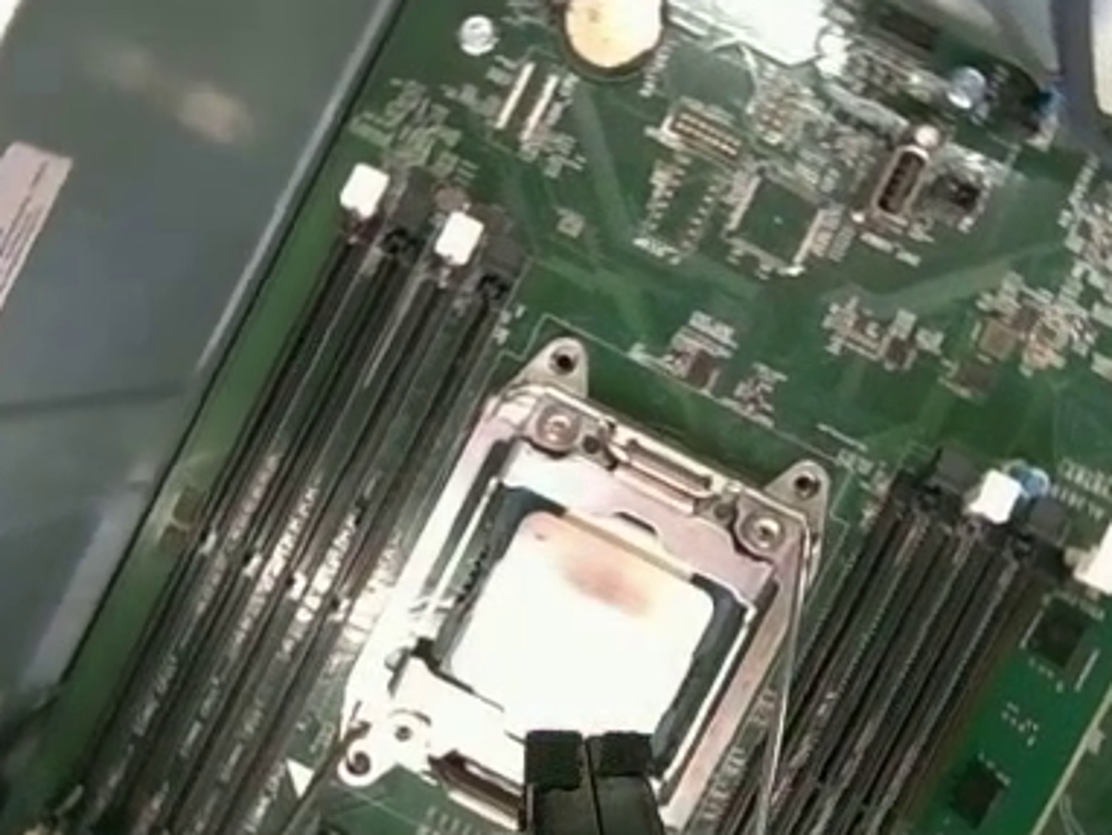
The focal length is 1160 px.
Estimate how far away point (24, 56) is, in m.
0.12
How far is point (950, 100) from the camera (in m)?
0.24
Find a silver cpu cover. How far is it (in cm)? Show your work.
Position in the image: (601, 586)
Endpoints: (416, 542), (752, 697)
Apparent size = sqrt((752 - 416)^2 + (697 - 542)^2) = 370 px
Real size ≈ 7.6 cm
Distance = focal length * real size / apparent size = 1160 * 7.6 / 370 = 23.8 cm
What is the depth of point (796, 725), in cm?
23.6
